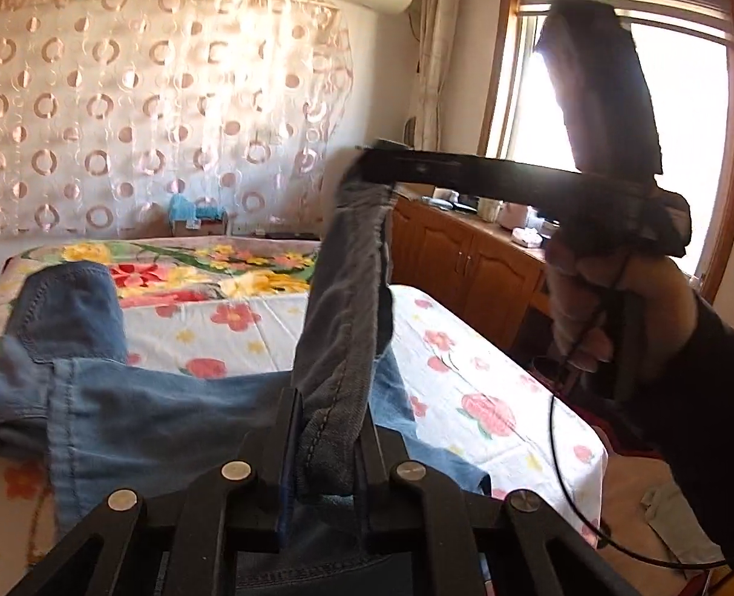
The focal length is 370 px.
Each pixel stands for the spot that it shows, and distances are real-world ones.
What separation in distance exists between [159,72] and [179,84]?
0.132 meters

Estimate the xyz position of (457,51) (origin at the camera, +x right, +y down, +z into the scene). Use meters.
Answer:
(0.603, -1.526, 1.916)

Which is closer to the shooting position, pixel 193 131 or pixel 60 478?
pixel 60 478

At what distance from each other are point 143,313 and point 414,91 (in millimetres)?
2275

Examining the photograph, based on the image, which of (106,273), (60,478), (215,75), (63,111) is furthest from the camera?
(215,75)

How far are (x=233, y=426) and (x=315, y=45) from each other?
2204 mm

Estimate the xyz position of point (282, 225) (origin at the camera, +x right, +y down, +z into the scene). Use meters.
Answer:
(-0.504, -0.440, 2.205)

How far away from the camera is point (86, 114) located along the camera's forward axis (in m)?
1.315

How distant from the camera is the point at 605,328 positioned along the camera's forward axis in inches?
6.05

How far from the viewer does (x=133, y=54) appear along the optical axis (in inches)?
51.60

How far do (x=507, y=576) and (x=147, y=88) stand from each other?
2.120 metres

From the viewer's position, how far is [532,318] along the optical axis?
1.476 meters

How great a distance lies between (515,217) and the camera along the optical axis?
5.460 ft

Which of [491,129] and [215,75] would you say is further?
[491,129]

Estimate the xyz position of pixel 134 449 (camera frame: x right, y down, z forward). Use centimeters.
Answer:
(-16.0, 10.6, 20.8)

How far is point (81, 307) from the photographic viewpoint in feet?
1.039

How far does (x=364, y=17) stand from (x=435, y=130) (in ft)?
2.845

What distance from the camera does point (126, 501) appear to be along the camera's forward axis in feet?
0.186

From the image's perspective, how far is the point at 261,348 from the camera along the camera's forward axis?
0.430 meters

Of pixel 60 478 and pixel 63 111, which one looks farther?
pixel 63 111

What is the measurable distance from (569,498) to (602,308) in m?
0.277

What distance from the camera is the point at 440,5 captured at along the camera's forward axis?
173.6 cm

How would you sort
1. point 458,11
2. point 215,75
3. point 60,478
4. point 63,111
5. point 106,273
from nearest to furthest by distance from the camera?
1. point 60,478
2. point 106,273
3. point 63,111
4. point 215,75
5. point 458,11
